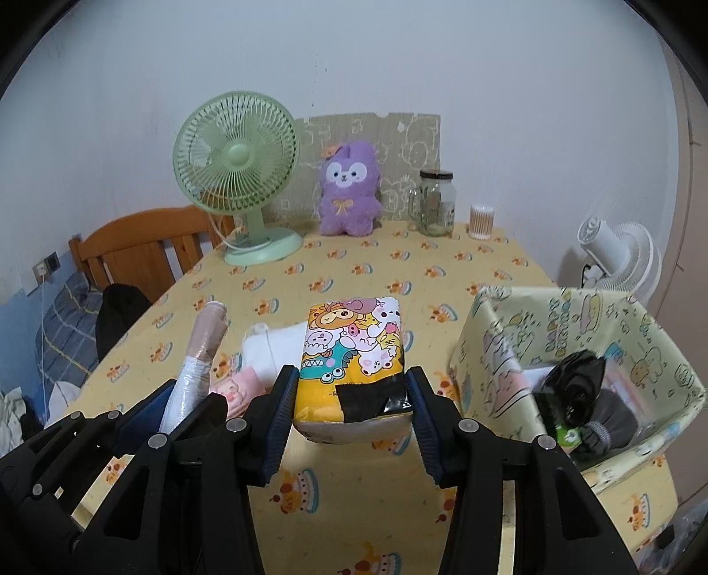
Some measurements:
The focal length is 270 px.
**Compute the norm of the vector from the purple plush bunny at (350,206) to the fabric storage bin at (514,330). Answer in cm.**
44.0cm

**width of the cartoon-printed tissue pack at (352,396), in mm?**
46mm

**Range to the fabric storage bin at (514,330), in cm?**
19.6cm

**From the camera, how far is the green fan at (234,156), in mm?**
345mm

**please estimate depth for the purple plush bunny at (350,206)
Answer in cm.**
54.7cm

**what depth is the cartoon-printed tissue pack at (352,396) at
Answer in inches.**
4.2in

